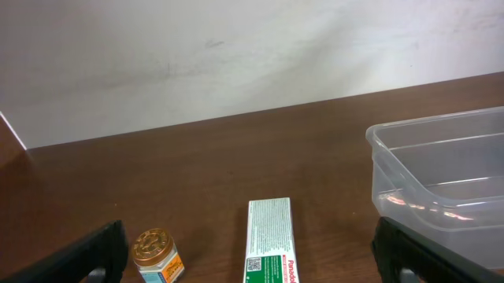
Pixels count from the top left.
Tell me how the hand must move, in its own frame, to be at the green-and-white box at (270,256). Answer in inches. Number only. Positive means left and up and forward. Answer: -0.7, -5.3, +4.0
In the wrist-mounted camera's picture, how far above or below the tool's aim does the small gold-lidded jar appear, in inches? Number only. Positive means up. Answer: -5.1
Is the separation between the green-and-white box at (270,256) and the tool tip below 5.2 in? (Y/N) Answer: N.
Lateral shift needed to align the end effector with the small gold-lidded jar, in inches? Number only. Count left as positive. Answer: +3.5
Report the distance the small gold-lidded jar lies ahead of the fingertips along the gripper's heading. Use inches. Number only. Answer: 3.7
